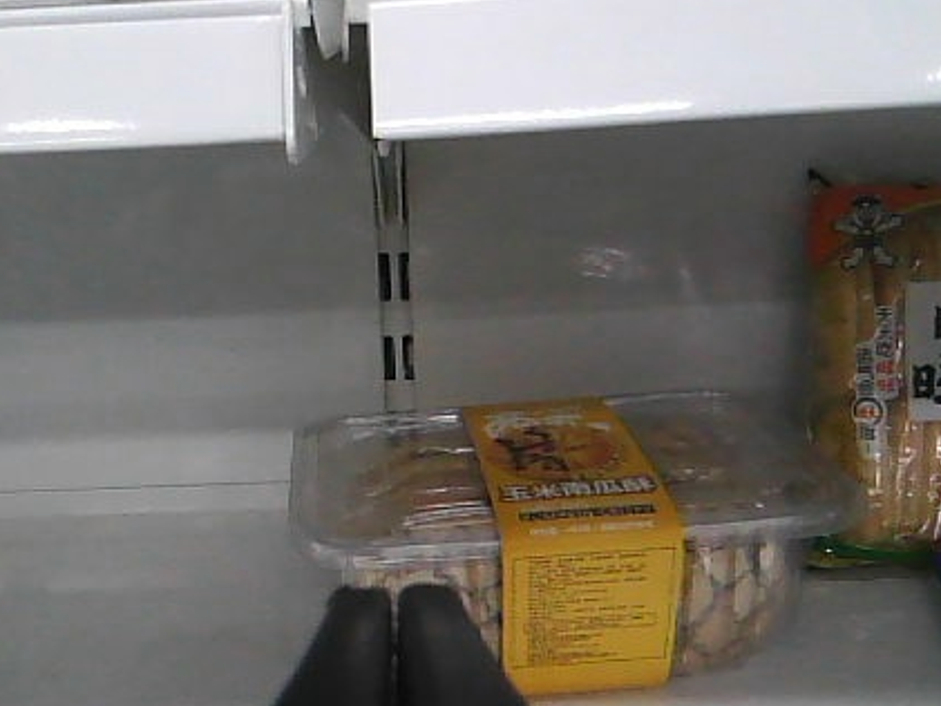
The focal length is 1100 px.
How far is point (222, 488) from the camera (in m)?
0.683
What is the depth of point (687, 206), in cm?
60.7
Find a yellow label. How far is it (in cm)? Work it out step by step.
Position in the image: (593, 532)
Endpoints: (504, 555), (680, 527)
Apparent size = √((680 - 504)² + (555 - 527)²) = 178 px
Physical size ≈ 7.1 cm
Depth = focal length × physical size / apparent size = 1100 × 7.1 / 178 = 43.9 cm
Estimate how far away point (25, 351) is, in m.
0.661
